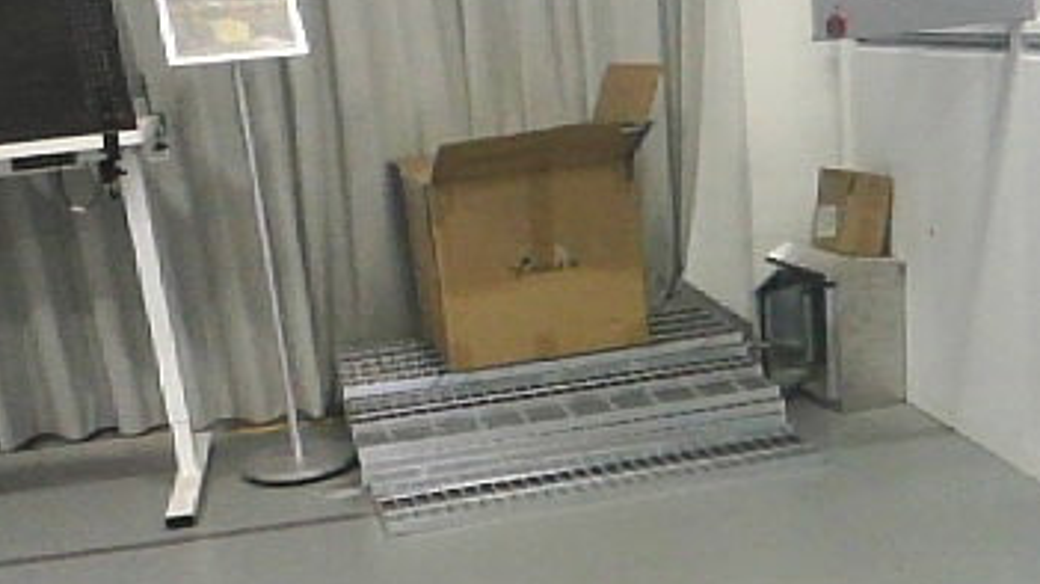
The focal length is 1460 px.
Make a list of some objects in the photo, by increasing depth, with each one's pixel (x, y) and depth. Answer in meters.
metal grating platform: [437, 446]; 3.175 m
large brown cardboard box: [525, 244]; 3.348 m
small brown cardboard box: [854, 208]; 3.501 m

